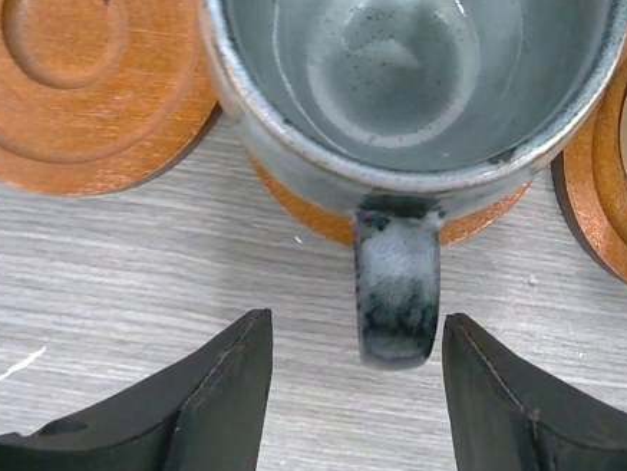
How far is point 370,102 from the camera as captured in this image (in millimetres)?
182

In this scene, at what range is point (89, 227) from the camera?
20.6cm

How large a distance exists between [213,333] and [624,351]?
0.153 metres

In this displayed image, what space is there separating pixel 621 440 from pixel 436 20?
0.488ft

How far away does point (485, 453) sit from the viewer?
93 mm

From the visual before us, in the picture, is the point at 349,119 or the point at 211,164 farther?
the point at 211,164

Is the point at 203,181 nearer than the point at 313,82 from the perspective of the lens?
No

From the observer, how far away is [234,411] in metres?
0.107

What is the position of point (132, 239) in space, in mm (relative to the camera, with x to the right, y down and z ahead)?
(-64, 1, 206)

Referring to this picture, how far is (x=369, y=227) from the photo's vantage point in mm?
119

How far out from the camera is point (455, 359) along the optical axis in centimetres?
12.3

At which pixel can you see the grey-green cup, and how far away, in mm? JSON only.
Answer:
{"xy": [415, 35], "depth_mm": 180}

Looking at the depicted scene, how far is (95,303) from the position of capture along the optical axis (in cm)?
20.9

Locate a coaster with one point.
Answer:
[297,206]

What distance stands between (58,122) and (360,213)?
12.5cm

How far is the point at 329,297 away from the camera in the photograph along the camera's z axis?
20.4 centimetres

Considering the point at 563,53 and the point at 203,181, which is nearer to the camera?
the point at 563,53

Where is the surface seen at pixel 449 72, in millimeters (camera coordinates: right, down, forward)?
(44, -52, 180)

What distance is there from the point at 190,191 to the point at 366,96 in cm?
7.0
